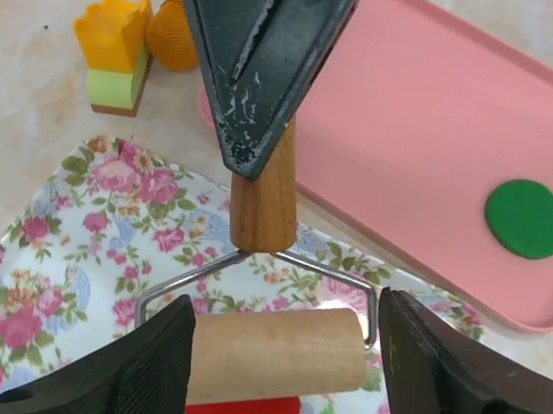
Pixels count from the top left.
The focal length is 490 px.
[request] How far does the hand have to reach forward to get level with the grooved handle @ [263, 197]?
Options: 0.148 m | 0.093 m | 0.236 m | 0.058 m
[reply] 0.058 m
[request] The yellow-green block @ [113, 87] — how far ahead of the fingertips along the approach axis?
Options: 0.108 m | 0.157 m | 0.227 m | 0.328 m
[reply] 0.227 m
[request] find the forward offset of the floral tray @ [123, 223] from the fingertips along the gripper's pointing direction
Options: 0.138 m | 0.396 m | 0.279 m | 0.196 m
[reply] 0.138 m
[request] Left of the end effector or right of it, where's the yellow-green block @ [113, 87]?
Options: left | right
[reply] left
[request] How far apart are the fingertips and the orange ball?
Options: 0.424 m | 0.182 m | 0.278 m | 0.119 m
[reply] 0.278 m
[request] Closer to the TCP: the wooden rolling pin @ [266, 354] or the yellow-orange block @ [109, 29]?
Options: the yellow-orange block | the wooden rolling pin
[reply] the wooden rolling pin
